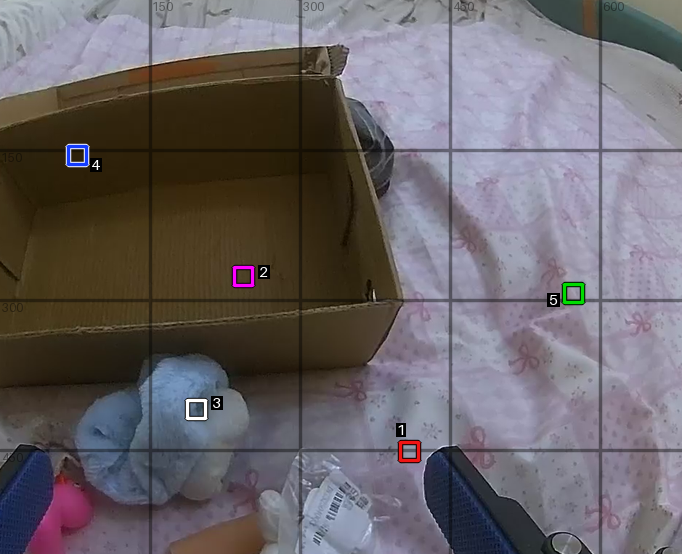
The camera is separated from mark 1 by 230 mm.
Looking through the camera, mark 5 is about 315 mm away.
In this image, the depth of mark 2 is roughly 329 mm.
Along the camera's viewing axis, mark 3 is 192 mm out.
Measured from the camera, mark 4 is 308 mm away.
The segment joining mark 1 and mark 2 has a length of 177 mm.
